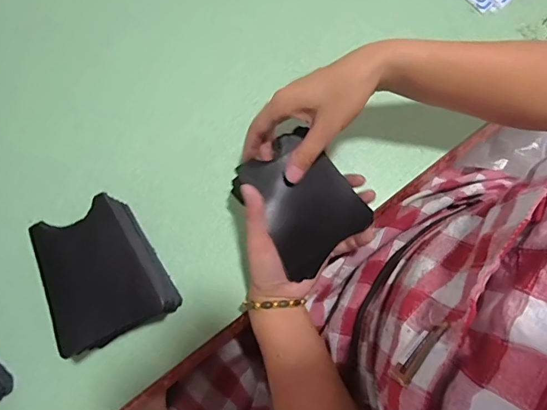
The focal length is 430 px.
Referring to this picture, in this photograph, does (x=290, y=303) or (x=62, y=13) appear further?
(x=62, y=13)

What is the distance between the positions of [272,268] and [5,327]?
0.930ft

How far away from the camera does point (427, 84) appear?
35.2 centimetres

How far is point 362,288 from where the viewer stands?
442 mm

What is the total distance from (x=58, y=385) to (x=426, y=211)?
41.2 cm

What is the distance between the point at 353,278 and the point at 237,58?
290 millimetres

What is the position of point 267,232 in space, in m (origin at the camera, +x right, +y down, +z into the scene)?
(-0.004, 0.025, 0.388)

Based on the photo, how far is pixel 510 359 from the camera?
199mm

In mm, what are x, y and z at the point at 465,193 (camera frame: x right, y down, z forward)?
(205, -12, 445)

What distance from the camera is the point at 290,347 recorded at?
15.28 inches

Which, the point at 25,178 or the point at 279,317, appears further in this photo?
the point at 25,178

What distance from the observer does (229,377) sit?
1.674 feet

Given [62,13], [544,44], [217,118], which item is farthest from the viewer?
[62,13]

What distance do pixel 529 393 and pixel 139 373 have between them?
0.367 metres

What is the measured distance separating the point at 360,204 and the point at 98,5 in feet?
1.359

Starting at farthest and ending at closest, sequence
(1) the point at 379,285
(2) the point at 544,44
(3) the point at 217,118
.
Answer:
(3) the point at 217,118, (1) the point at 379,285, (2) the point at 544,44

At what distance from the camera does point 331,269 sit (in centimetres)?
45.7

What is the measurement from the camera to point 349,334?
0.432m

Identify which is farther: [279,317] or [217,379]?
[217,379]

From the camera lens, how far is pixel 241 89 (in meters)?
0.500

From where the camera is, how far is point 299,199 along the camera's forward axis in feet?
1.317

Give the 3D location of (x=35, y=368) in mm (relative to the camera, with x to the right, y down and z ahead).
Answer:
(-233, 161, 441)

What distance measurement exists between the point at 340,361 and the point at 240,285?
125 mm
